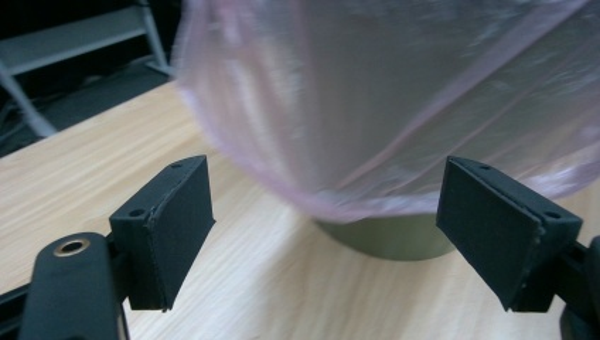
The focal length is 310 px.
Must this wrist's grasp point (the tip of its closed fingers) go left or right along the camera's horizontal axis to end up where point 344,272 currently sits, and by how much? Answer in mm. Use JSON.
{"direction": "right", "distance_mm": 23}

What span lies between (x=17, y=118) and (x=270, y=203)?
1.858 m

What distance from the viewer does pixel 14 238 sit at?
0.832ft

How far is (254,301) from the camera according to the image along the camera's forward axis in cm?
21.1

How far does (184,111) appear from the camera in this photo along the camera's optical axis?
401mm

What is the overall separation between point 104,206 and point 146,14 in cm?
185.6

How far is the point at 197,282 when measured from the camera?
22.2cm

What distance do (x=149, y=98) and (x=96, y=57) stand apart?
1.782 m

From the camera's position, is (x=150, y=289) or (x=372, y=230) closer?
(x=150, y=289)

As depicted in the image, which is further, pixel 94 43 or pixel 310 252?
pixel 94 43

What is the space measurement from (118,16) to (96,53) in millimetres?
272

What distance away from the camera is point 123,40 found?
6.115 ft

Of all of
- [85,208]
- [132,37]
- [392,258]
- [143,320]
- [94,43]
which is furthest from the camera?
[132,37]

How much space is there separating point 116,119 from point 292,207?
272 mm

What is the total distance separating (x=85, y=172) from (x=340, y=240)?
26.9 cm

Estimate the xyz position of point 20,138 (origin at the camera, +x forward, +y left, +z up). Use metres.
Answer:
(1.410, 1.291, 0.145)

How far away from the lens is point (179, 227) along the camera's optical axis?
3.01 inches

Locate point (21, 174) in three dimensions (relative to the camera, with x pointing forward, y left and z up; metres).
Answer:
(0.313, 0.285, -0.006)

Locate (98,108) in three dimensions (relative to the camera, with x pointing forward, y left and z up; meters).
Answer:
(1.611, 1.061, 0.323)

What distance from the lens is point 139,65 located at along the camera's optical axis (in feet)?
6.564

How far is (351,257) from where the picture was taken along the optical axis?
236 mm

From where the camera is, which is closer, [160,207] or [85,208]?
[160,207]

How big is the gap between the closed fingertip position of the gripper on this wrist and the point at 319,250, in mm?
141

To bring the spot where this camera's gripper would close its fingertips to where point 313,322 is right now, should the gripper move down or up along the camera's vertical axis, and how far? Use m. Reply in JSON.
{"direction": "down", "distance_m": 0.094}

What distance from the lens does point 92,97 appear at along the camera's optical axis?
170.4 centimetres

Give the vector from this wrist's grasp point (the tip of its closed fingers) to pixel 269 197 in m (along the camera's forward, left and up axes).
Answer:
(0.171, 0.037, -0.019)

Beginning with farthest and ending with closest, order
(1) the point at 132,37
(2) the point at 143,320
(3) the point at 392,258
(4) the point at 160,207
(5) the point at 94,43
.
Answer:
(1) the point at 132,37 > (5) the point at 94,43 > (3) the point at 392,258 > (2) the point at 143,320 > (4) the point at 160,207
